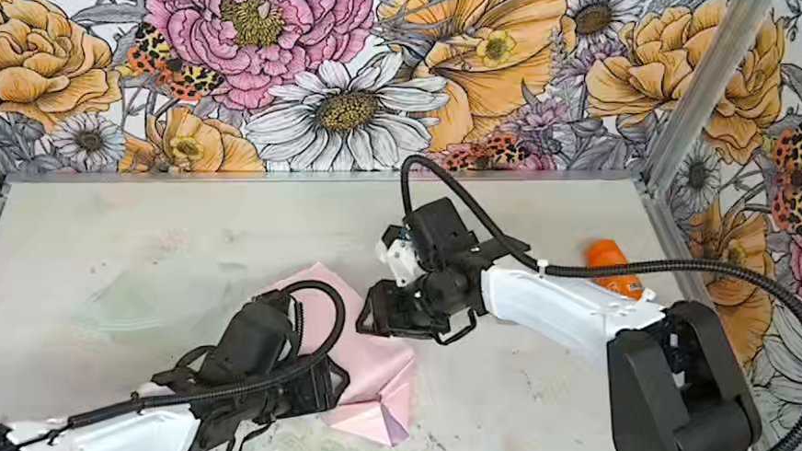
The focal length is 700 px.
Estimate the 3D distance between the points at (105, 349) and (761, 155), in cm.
100.1
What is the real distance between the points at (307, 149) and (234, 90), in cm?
17.8
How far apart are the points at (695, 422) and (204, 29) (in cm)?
83.6
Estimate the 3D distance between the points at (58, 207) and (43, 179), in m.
0.110
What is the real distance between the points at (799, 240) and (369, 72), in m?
0.649
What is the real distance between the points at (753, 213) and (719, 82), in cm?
21.9
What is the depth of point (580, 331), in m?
0.598
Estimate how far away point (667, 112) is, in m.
1.199
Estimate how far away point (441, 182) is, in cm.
74.4
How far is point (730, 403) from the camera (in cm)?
53.7
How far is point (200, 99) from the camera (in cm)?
116.9
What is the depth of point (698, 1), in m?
1.039
